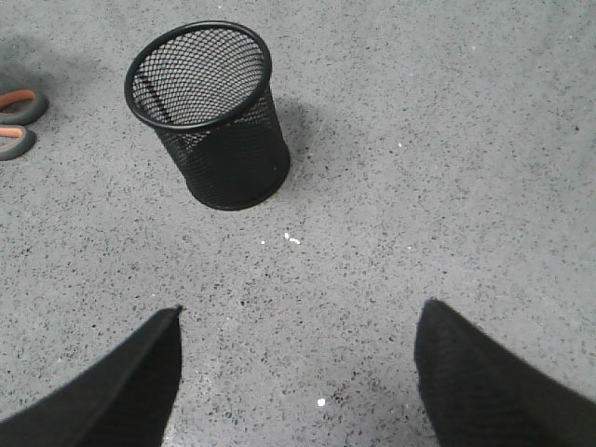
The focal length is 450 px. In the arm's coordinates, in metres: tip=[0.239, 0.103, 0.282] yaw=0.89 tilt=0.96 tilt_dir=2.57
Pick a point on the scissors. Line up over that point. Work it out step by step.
Scissors: at (13, 92)
Where the gripper would land: (349, 435)
Gap right in the image ≈ -0.281 m
Gap up in the image ≈ 0.294 m
Image right, in the arm's axes = (cos(yaw), sin(yaw)) = (cos(0.89), sin(0.89)) = (0.629, 0.777)
Image up, in the arm's axes = (-sin(yaw), cos(yaw)) = (-0.777, 0.629)
Move = gap right × image right + gap up × image up = -0.281 × (0.629, 0.777) + 0.294 × (-0.777, 0.629) = (-0.405, -0.033) m
New position = tip + move = (0.239, 0.103) + (-0.405, -0.033) = (-0.166, 0.070) m
Length of the move = √((-0.405)² + (-0.033)²) = 0.406 m
Already lined up (within 0.02 m)? 0.406 ≥ 0.02, so no
